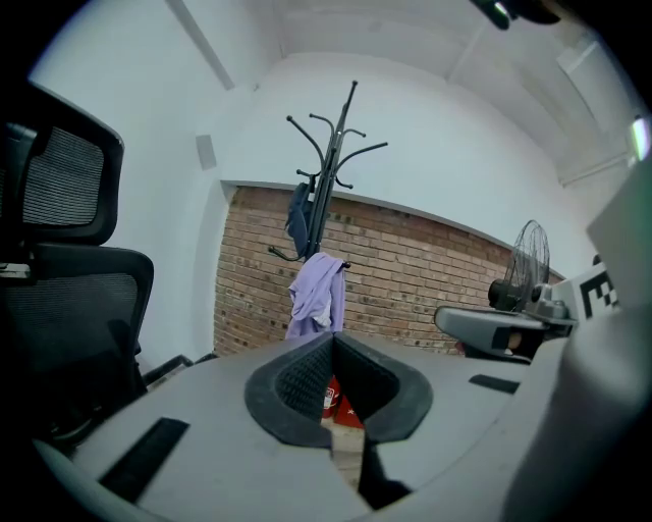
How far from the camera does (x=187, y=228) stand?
759 millimetres

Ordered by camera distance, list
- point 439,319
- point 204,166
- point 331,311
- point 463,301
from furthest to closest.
1. point 463,301
2. point 204,166
3. point 331,311
4. point 439,319

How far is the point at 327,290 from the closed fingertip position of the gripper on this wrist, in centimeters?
30.3

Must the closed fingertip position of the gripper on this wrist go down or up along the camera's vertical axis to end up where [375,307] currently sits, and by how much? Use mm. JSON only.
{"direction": "down", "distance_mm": 246}

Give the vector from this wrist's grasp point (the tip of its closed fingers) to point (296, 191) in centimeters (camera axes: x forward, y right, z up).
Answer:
(41.0, -12.1, 29.6)

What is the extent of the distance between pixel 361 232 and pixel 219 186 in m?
0.98

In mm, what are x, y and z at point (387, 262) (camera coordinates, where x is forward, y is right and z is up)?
(903, 360, -23)

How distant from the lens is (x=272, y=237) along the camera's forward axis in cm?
94.8

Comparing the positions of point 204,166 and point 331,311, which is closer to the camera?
point 331,311

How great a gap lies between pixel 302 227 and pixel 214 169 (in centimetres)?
86.8

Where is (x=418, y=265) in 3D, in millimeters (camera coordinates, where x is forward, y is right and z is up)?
(891, 565, -43)

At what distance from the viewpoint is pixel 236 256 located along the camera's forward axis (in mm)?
960

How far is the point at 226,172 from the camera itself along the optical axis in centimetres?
82.2

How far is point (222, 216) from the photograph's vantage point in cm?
93.9

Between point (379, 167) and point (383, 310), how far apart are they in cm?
84.7

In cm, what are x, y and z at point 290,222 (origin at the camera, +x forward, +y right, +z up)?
(49.0, -12.4, 11.9)

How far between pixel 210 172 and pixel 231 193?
0.687 feet

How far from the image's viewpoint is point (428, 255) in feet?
2.91

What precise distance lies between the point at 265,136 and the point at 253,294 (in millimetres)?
1051

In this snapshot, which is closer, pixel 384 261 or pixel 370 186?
pixel 370 186

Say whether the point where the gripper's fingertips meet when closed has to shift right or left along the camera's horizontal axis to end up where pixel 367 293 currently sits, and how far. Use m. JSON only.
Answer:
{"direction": "right", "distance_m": 0.226}

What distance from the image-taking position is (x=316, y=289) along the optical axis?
16.12 inches

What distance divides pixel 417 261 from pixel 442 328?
2.845 feet

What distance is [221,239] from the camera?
970 millimetres

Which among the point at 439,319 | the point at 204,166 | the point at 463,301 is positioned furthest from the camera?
the point at 463,301

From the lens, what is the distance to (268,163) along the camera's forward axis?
0.81m

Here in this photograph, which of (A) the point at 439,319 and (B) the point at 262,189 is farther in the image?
(B) the point at 262,189
